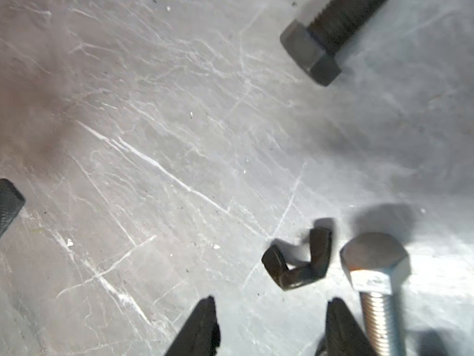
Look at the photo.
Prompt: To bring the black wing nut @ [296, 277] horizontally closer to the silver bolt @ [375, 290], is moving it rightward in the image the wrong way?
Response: no

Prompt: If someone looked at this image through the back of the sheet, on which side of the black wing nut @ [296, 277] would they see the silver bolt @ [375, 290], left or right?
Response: left

